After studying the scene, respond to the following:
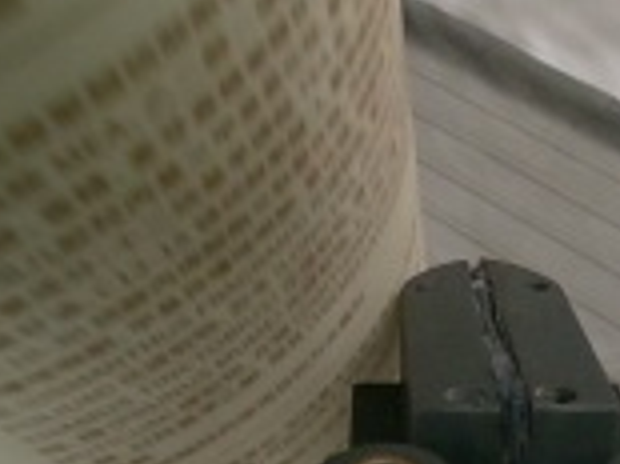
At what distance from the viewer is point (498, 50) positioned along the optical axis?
20.9 cm

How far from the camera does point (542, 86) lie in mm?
202

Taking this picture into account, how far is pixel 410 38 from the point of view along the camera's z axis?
0.216 m

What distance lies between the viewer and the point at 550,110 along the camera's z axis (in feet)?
0.651

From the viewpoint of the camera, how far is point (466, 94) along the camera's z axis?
20.5 cm

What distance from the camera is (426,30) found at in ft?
0.709

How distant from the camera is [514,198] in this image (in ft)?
0.621

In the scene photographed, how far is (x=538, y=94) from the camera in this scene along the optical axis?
0.201m
